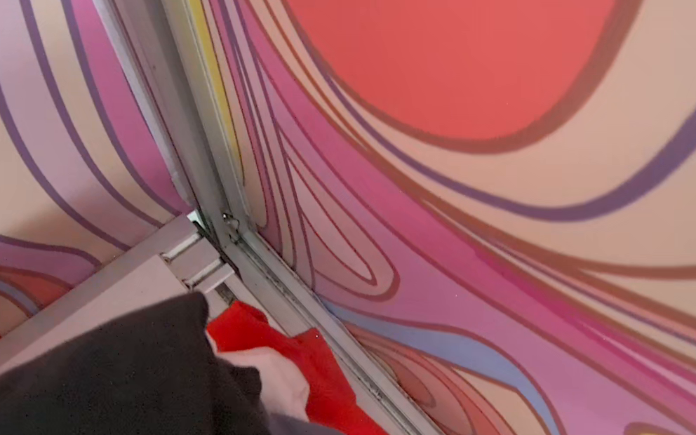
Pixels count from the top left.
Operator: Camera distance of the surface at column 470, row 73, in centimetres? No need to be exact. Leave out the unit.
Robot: 13
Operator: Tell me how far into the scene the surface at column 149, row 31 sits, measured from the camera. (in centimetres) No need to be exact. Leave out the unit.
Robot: 26
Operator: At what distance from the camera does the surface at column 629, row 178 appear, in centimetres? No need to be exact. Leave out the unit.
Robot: 10
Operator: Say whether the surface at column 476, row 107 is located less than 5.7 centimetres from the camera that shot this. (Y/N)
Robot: N.
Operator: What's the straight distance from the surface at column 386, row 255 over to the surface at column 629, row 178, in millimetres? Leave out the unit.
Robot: 133
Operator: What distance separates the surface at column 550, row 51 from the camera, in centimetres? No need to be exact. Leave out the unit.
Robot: 11
